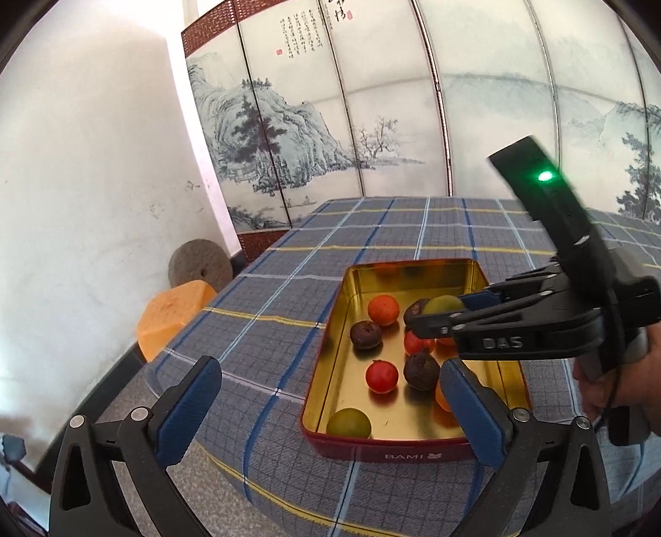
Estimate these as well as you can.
[INFO] range to point (x=129, y=277): 1.173m.
[INFO] point (x=271, y=410) depth (from camera): 0.233m.
[INFO] depth at point (x=317, y=274): 0.449m.
[INFO] range point (x=406, y=296) to point (x=271, y=410): 0.226m.
[INFO] depth of point (x=373, y=312): 0.297m.
